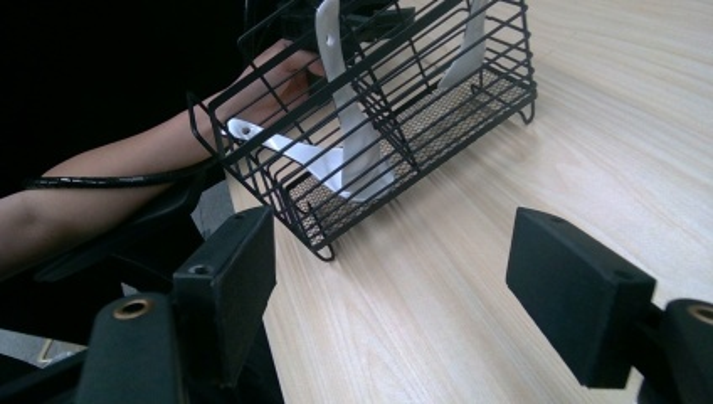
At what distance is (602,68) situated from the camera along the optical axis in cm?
28.8

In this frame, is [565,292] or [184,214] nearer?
[565,292]

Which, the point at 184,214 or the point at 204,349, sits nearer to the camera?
the point at 204,349

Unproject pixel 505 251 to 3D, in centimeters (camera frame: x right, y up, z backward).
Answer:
(9.7, -3.3, -23.8)

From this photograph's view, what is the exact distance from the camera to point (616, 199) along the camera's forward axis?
22.6 centimetres

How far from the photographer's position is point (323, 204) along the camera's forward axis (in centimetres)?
32.3

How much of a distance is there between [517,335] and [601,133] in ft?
0.512

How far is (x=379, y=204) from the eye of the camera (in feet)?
0.872

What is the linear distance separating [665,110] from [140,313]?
0.317 metres

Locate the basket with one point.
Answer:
(438, 101)

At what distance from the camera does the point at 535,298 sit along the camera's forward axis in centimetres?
8.9

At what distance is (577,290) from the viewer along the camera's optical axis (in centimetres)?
7.4

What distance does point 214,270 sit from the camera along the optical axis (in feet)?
0.221

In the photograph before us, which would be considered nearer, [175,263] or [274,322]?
[274,322]

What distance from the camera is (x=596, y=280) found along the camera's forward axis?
0.225 ft

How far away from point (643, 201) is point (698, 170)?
0.114 ft

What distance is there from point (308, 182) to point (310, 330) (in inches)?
5.64

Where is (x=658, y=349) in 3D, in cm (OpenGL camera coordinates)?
(5.1, -2.5, -6.1)
